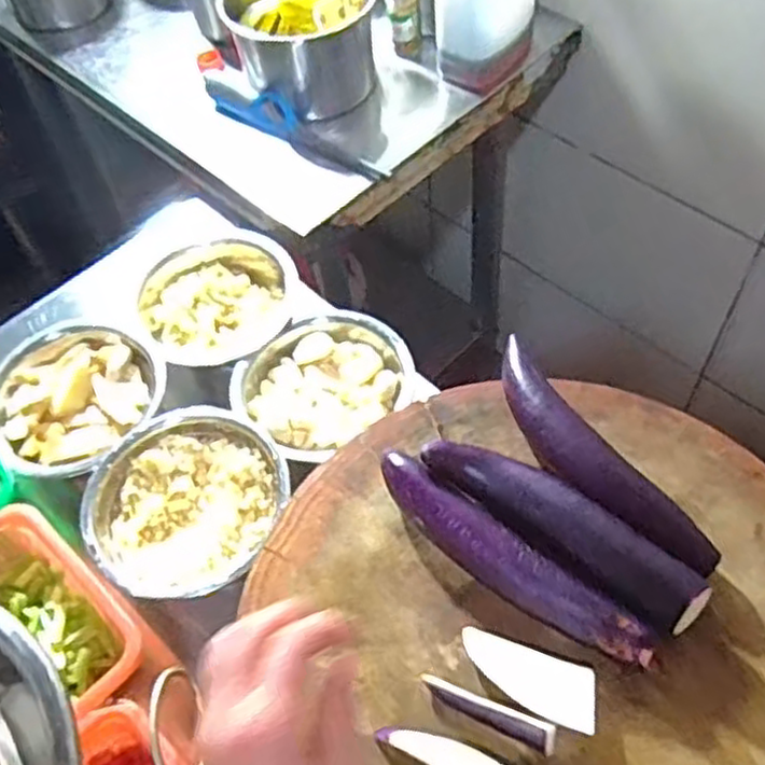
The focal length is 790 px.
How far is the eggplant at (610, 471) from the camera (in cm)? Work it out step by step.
Edges: (502, 358), (712, 575)
True size ≈ 21.2 cm
Size in the image = √((712 - 502)² + (575 - 358)²) = 302 px
Depth = focal length × true size / size in the image = 790 × 21.2 / 302 = 55.5 cm
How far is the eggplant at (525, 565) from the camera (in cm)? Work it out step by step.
Edges: (381, 470), (650, 667)
True size ≈ 22.0 cm
Size in the image = √((650 - 381)² + (667 - 470)²) = 333 px
Depth = focal length × true size / size in the image = 790 × 22.0 / 333 = 52.2 cm
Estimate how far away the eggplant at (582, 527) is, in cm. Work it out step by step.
Edges: (435, 441), (693, 621)
True size ≈ 21.0 cm
Size in the image = √((693 - 435)² + (621 - 441)²) = 315 px
Depth = focal length × true size / size in the image = 790 × 21.0 / 315 = 52.7 cm
